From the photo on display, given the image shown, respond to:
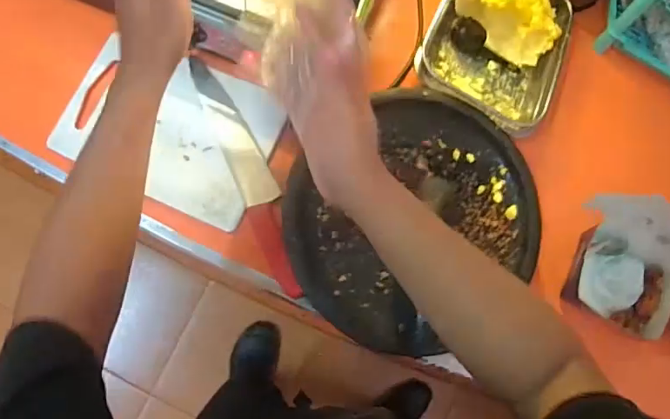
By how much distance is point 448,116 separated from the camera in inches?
28.72

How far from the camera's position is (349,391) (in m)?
1.39

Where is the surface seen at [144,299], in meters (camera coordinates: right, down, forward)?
(-0.526, 0.267, 1.432)

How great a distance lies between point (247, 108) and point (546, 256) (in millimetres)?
492

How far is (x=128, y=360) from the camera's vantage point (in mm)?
1443

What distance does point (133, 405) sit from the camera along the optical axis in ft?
4.49

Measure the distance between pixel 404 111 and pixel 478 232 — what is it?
0.638ft

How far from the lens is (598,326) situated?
714 mm

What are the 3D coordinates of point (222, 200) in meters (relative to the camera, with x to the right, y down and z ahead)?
(-0.147, -0.011, 0.694)

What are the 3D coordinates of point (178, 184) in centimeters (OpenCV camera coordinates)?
(-20.8, -3.2, 68.9)

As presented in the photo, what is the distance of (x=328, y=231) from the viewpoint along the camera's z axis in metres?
0.67

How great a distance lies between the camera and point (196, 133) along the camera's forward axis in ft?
2.33

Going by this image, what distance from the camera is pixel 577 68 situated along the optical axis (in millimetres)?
808

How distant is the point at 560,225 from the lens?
756 millimetres

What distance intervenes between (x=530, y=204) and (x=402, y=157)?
0.635 ft
